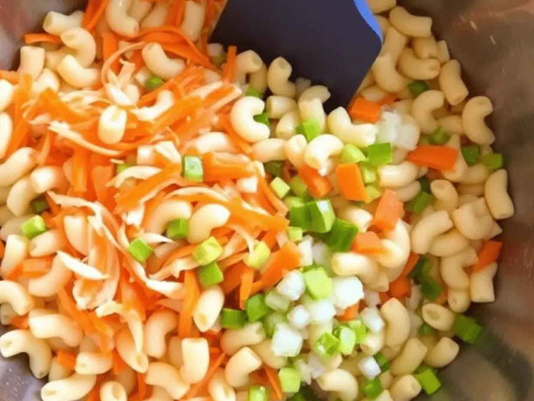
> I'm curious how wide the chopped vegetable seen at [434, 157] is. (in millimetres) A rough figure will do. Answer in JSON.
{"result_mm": 12}
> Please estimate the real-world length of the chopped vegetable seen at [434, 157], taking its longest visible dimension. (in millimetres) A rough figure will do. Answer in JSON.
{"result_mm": 27}
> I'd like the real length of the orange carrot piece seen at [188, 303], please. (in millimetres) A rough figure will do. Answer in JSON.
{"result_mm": 33}
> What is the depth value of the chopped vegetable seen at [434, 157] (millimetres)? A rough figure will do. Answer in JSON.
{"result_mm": 546}
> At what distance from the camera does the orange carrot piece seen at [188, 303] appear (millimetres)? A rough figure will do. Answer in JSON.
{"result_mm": 504}
